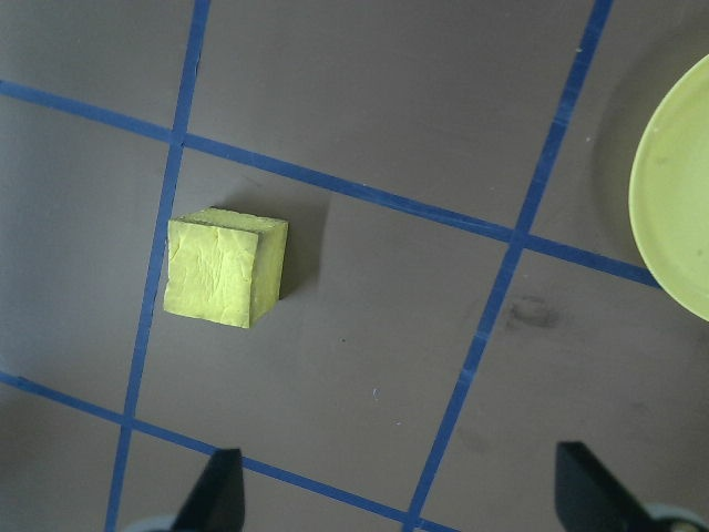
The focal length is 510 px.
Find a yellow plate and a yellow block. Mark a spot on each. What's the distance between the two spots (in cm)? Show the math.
Yellow plate: at (668, 200), depth ~ 32.2 cm
Yellow block: at (225, 254), depth ~ 31.4 cm
Offset across the image ~ 27.9 cm
Depth offset = 32.2 - 31.4 = 0.8 cm
Total distance = sqrt(offset across the image**2 + depth offset**2) = sqrt(27.9**2 + 0.8**2) = 27.9 cm
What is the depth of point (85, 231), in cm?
39.0
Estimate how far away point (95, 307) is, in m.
0.405
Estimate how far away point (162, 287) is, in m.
0.392
